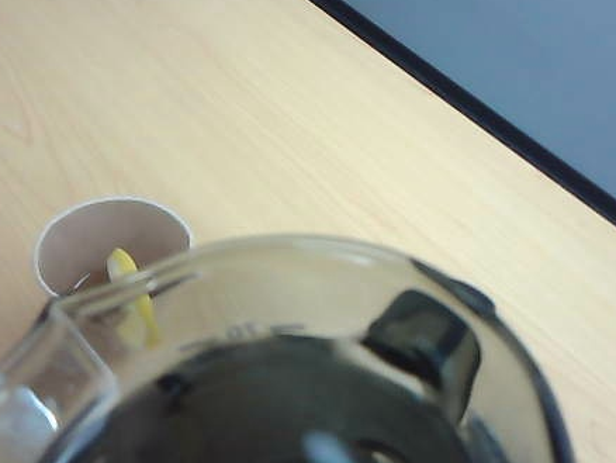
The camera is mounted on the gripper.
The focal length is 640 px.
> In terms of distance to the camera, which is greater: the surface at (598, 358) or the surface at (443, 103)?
The surface at (443, 103)
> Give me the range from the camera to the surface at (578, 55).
1.70 meters
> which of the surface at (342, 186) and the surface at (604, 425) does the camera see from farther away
The surface at (342, 186)
